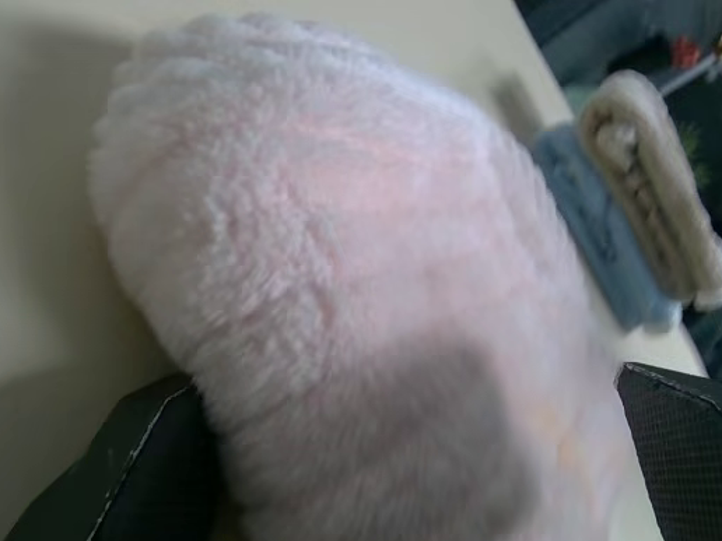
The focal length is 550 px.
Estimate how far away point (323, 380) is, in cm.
7.9
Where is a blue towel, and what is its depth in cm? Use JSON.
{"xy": [602, 234], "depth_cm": 38.2}
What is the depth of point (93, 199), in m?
0.083
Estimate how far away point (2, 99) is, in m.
0.087
